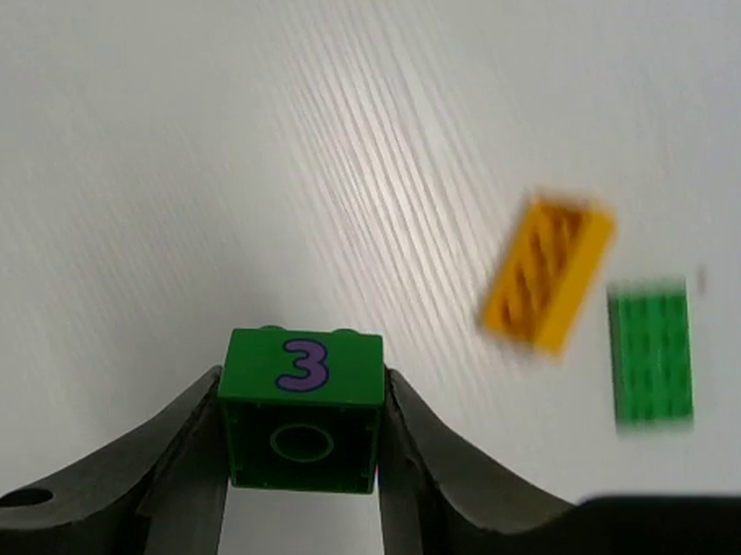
To increase the gap between the dark green lego near (302, 393) and the orange lego near (557, 249) by moving only the dark green lego near (302, 393), do I sweep it left or right in the image? Answer: left
Would an on-camera flash light the dark green lego near (302, 393) more strongly than the orange lego near (557, 249)? Answer: yes
If the image were flipped vertically, which would be further left, the orange lego near (557, 249) or the dark green lego near (302, 393)? Answer: the dark green lego
If something moved straight from the lens to each object at the same pace, which trip, to the orange lego near (557, 249) or the dark green lego near (302, 393), would be quicker? Answer: the dark green lego
